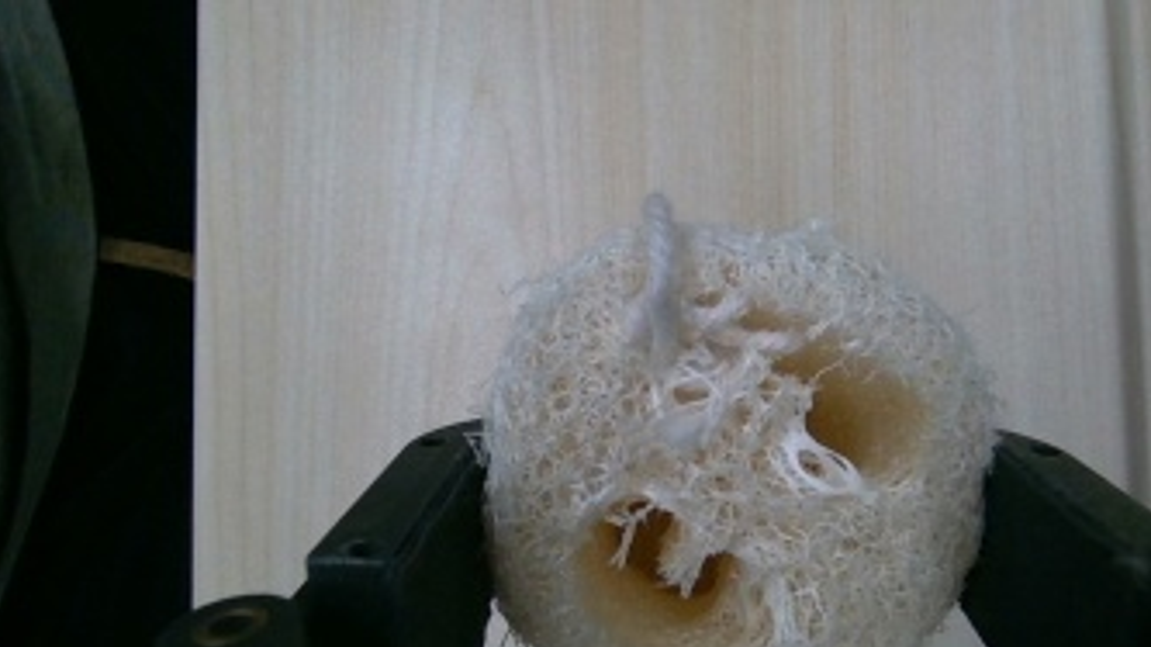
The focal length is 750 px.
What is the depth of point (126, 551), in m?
0.265
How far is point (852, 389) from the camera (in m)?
0.072
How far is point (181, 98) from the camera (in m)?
0.286
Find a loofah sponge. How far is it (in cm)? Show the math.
Pixel: (741, 413)
Endpoints: (485, 434), (981, 531)
Span in pixels = sqrt((981 - 485)^2 + (531 - 434)^2) = 505 px
True span ≈ 5.2 cm
Distance from the camera = focal length * true span / span in pixels = 750 * 5.2 / 505 = 7.7 cm
